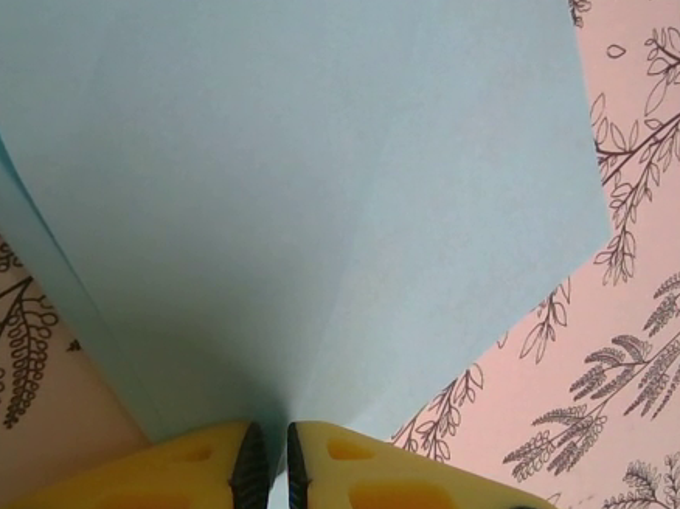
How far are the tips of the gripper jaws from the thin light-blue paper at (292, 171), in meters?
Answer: ~0.043 m
